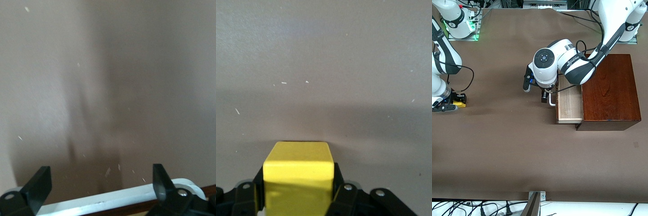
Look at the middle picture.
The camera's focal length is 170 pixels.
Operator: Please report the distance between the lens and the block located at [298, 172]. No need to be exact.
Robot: 0.12 m
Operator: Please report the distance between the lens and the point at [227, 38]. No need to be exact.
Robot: 0.15 m
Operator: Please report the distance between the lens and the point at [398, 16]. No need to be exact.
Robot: 0.15 m
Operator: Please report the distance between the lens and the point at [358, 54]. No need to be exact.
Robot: 0.16 m
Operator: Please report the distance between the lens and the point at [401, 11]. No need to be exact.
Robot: 0.15 m
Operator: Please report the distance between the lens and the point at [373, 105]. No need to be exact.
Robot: 0.17 m
